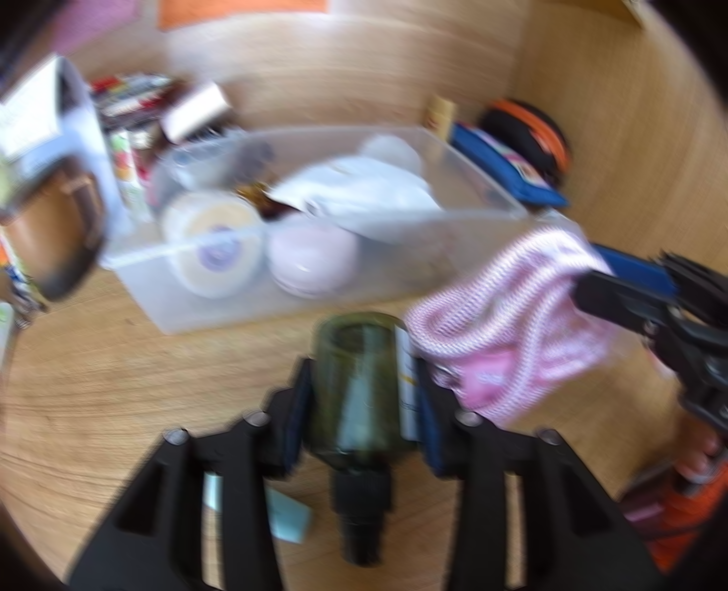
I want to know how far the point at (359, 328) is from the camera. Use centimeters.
10.0 centimeters

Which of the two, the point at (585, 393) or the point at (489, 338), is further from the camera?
the point at (585, 393)

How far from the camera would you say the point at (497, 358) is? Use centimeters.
10.9 centimeters

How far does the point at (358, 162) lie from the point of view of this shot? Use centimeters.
19.4 centimeters

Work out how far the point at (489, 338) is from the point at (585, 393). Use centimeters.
14.8 centimeters

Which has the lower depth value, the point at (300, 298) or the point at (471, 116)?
the point at (300, 298)

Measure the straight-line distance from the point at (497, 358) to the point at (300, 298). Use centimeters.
11.6 centimeters

